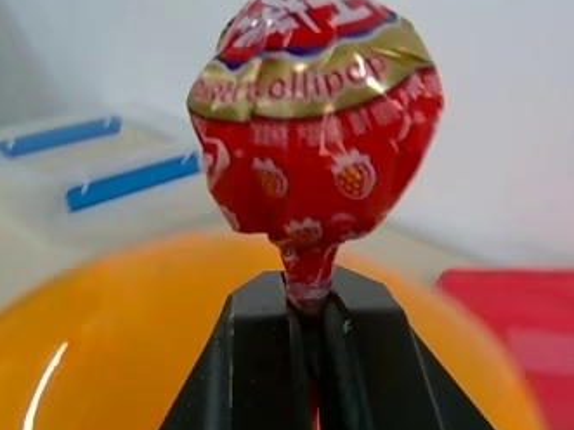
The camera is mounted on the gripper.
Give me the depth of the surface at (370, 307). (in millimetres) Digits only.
83
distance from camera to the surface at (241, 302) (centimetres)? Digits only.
8.4
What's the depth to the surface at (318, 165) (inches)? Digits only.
3.0
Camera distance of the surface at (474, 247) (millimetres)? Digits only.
627
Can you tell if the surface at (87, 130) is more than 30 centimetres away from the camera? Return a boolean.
true
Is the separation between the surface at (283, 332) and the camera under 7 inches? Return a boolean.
true
